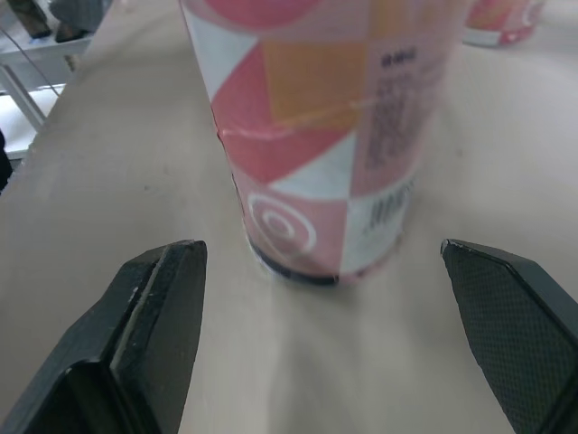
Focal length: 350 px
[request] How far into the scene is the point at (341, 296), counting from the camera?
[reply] 12.4 cm
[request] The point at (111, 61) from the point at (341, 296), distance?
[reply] 23.8 cm
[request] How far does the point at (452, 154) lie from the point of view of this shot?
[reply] 16.2 cm
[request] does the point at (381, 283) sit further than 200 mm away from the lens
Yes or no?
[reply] no
